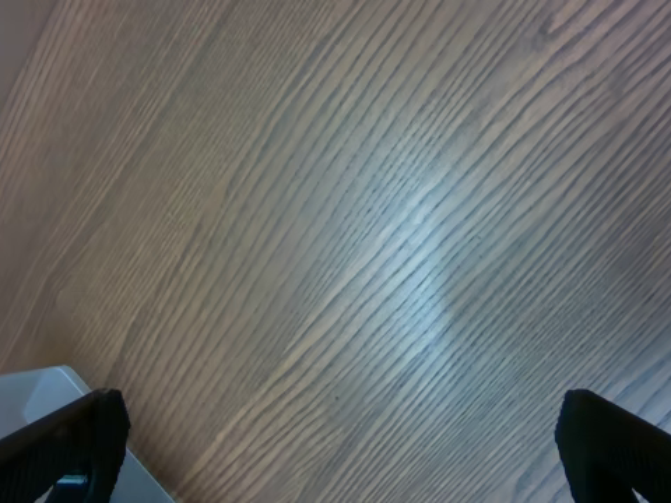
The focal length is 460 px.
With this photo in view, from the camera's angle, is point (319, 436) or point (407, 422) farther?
point (319, 436)

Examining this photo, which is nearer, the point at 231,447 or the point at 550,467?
the point at 550,467

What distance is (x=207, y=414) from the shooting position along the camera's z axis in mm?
359

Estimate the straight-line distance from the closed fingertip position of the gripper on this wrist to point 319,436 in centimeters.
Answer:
25.0

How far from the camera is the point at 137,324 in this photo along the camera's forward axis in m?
0.382

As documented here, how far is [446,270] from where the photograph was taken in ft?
0.952

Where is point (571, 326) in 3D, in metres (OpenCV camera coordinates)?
(0.139, 0.044, 0.265)

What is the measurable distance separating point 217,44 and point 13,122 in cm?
23.8

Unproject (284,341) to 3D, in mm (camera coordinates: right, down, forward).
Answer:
(-37, 66, 333)

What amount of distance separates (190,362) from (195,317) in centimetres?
3.7

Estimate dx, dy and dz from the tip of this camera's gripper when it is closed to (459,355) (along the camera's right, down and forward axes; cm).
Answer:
(7.9, 3.2, 19.3)

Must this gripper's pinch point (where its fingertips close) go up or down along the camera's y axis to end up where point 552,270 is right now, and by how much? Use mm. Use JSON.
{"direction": "up", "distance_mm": 23}

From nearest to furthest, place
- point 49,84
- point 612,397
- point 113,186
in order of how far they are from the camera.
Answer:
point 612,397
point 113,186
point 49,84

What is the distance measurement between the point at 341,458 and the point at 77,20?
43.3 centimetres

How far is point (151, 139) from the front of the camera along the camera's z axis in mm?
373

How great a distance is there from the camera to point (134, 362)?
38.4 centimetres

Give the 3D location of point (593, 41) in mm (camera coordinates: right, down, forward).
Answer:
(149, -121, 258)

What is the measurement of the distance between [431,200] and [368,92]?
85mm

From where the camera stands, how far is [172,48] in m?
0.365

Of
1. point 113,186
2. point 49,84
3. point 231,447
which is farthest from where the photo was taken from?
point 49,84

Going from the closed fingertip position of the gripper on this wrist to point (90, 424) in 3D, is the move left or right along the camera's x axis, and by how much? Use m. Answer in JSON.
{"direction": "left", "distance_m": 0.046}

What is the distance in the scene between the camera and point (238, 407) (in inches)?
13.72

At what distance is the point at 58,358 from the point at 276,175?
27.7 cm

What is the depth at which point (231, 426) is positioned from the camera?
351 mm

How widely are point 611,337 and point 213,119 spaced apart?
31.0 cm

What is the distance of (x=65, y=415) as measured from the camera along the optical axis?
0.078 meters

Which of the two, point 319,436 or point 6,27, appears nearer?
point 319,436
